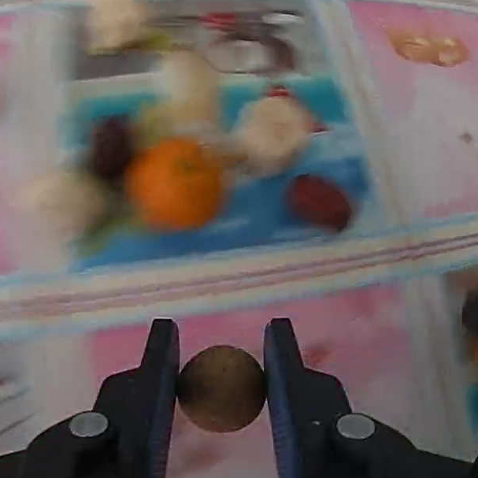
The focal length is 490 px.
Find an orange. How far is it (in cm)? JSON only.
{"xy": [176, 190], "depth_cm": 15.9}
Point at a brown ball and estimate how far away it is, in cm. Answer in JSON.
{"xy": [220, 389], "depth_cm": 11.2}
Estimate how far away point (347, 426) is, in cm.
7.8
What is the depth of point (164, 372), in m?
0.10
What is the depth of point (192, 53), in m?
0.21
